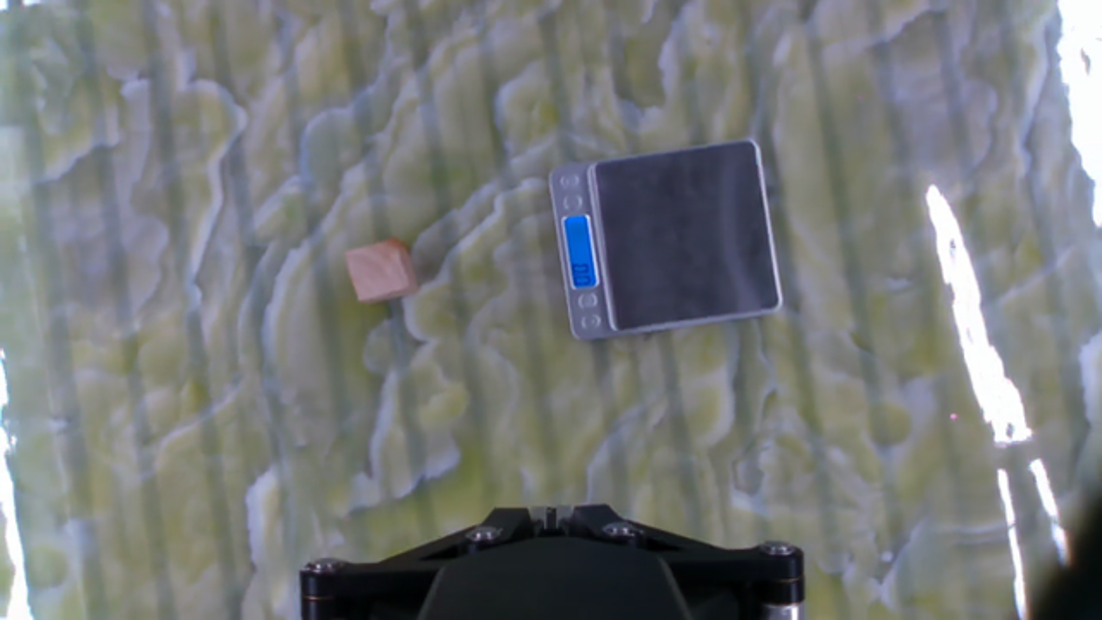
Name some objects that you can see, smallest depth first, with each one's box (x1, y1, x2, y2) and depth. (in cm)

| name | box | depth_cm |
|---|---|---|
| wooden block | [344, 239, 418, 303] | 44.5 |
| silver digital scale | [549, 141, 782, 341] | 46.4 |

